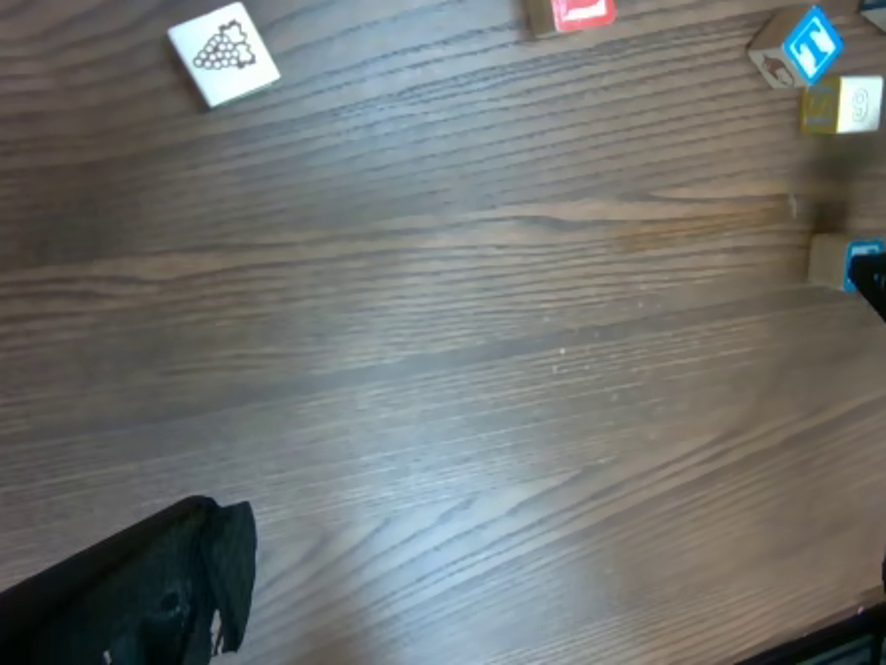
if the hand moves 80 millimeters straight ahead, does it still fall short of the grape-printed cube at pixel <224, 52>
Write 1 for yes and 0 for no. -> 1
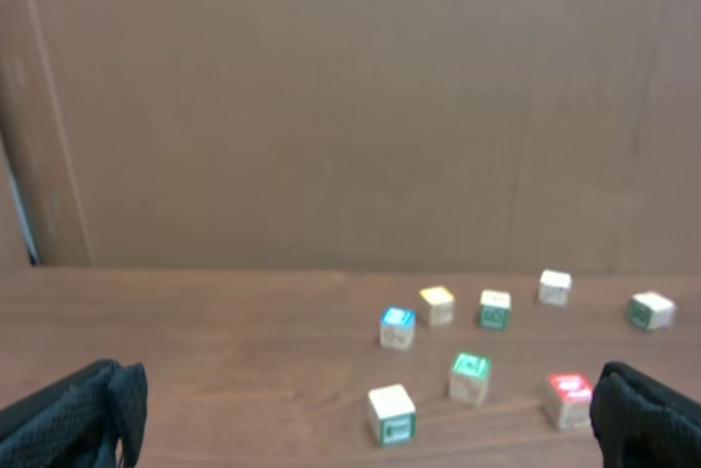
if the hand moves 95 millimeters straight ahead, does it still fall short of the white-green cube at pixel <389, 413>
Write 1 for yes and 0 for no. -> 1
